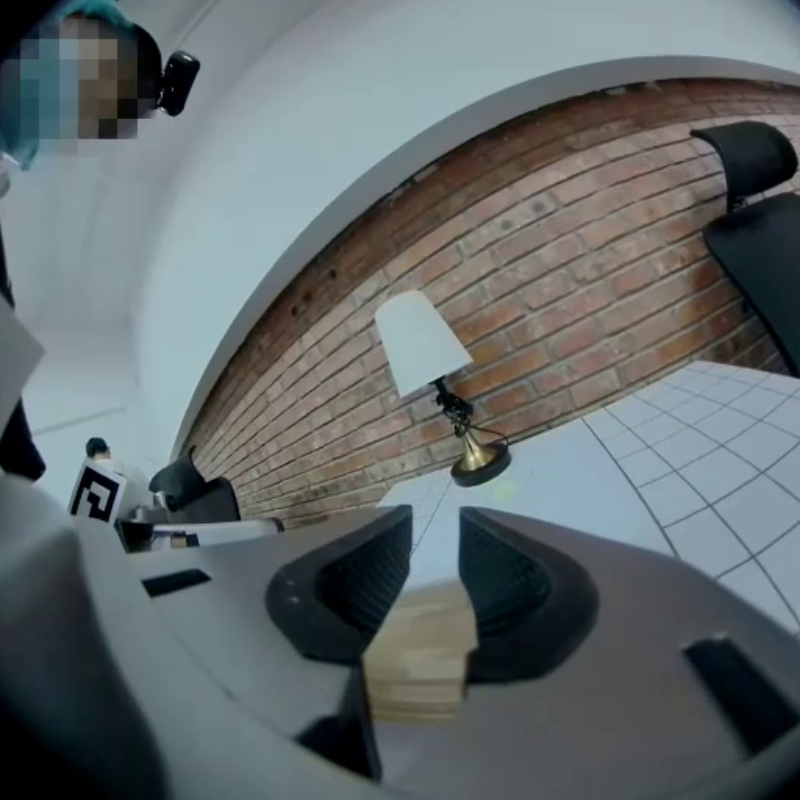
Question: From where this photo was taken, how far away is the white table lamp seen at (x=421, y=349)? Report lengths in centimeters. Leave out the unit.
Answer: 41.5

